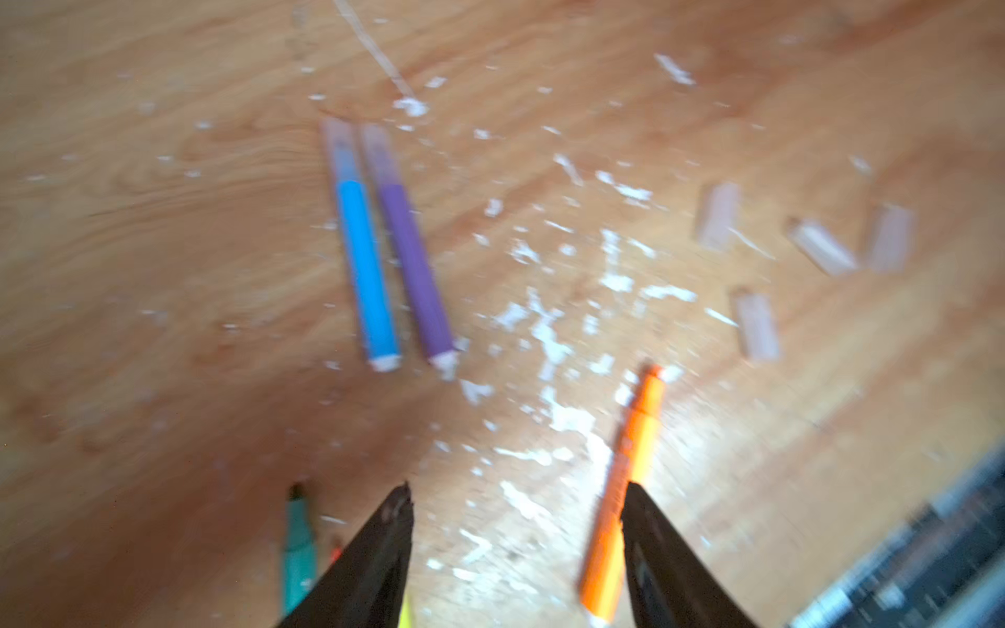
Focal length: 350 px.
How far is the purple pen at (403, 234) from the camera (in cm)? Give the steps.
True size ≈ 14.3 cm
Endpoints: (369, 124), (449, 378)
Size in the image = √((449 − 369)² + (378 − 124)²) = 266 px
Distance = focal length × true size ÷ size in the image = 350 × 14.3 ÷ 266 = 18.8 cm
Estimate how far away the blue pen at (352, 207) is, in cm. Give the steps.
True size ≈ 13.7 cm
Endpoints: (334, 119), (387, 370)
Size in the image = √((387 − 334)² + (370 − 119)²) = 257 px
Distance = focal length × true size ÷ size in the image = 350 × 13.7 ÷ 257 = 18.7 cm
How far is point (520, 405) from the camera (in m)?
0.196
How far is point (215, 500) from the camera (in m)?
0.175
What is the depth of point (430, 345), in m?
0.185
